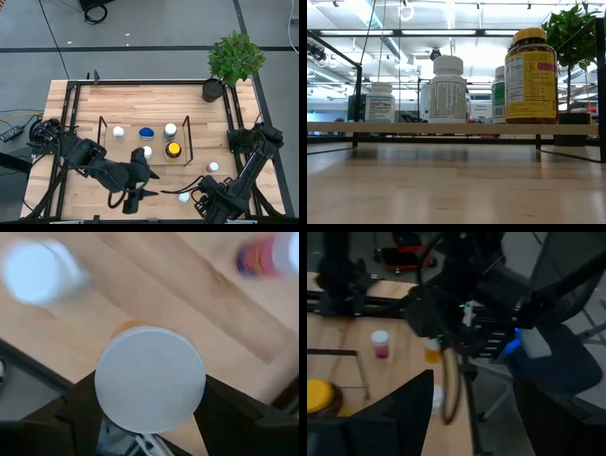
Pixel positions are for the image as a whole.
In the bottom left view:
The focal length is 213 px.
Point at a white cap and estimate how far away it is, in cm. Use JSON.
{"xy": [149, 381], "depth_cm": 8.2}
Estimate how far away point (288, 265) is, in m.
0.151
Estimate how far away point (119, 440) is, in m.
0.256
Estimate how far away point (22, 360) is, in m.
0.238
